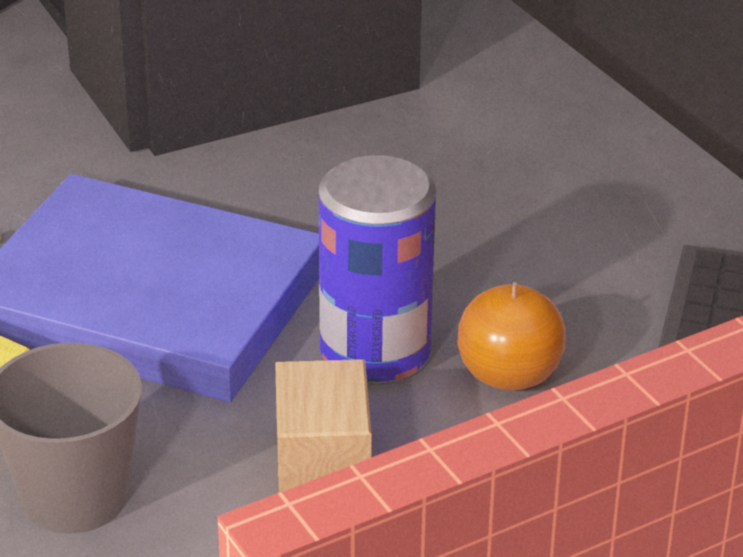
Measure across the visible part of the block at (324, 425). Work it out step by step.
True span ≈ 4.9 cm
Opposite edges: (277, 427), (370, 424)
Apparent span = √((370 - 277)² + (427 - 424)²) = 93 px
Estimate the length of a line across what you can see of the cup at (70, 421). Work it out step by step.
True span ≈ 10.2 cm
Opposite edges: (70, 343), (70, 533)
Apparent span = 533 - 343 = 190 px
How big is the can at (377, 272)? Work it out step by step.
True span ≈ 13.4 cm
Opposite edges: (377, 155), (377, 384)
Apparent span = 384 - 155 = 229 px
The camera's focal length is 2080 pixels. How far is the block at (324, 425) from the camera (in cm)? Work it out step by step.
Distance from the camera = focal length · true span / apparent span = 2080 · 4.9 / 93 = 109.6 cm
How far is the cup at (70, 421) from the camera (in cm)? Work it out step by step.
Distance from the camera = focal length · true span / apparent span = 2080 · 10.2 / 190 = 111.7 cm
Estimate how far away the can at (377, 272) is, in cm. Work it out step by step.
Distance from the camera = focal length · true span / apparent span = 2080 · 13.4 / 229 = 121.7 cm
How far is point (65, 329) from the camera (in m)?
1.222
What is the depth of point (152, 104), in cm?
138.8
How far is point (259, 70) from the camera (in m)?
1.412
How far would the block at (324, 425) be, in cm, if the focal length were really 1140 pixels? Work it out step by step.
Distance from the camera = focal length · true span / apparent span = 1140 · 4.9 / 93 = 60.1 cm
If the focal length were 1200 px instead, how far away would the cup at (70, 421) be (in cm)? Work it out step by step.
Distance from the camera = focal length · true span / apparent span = 1200 · 10.2 / 190 = 64.4 cm
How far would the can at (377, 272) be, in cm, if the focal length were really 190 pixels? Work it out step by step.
Distance from the camera = focal length · true span / apparent span = 190 · 13.4 / 229 = 11.1 cm
